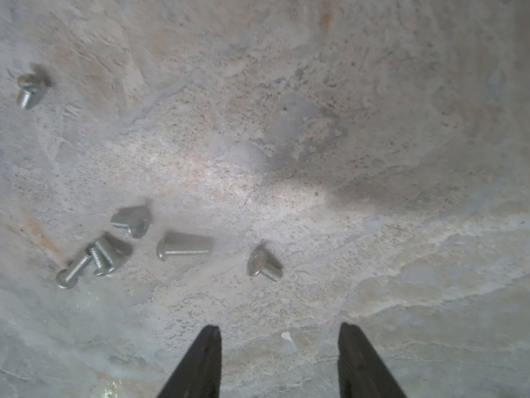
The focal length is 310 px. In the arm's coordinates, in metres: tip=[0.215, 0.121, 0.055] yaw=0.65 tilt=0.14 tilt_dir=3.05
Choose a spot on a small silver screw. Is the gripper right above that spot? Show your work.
Small silver screw: pixel (30, 82)
Going straight down, the gripper lands at: (292, 242)
Offset right in the image: about -0.100 m
Offset up in the image: about 0.065 m
Image right, in the arm's axes = (cos(yaw), sin(yaw)) = (cos(0.65), sin(0.65)) = (0.796, 0.605)
Image up, in the arm's axes = (-sin(yaw), cos(yaw)) = (-0.605, 0.796)
Move = offset right * image right + offset up * image up = -0.100 * (0.796, 0.605) + 0.065 * (-0.605, 0.796) = (-0.119, -0.009) m
Goal = tip + move = (0.215, 0.121) + (-0.119, -0.009) = (0.096, 0.112) m
Distance to move = sqrt((-0.119)^2 + (-0.009)^2) = 0.119 m
Lined up (within 0.02 m)? 0.119 >= 0.02, so no
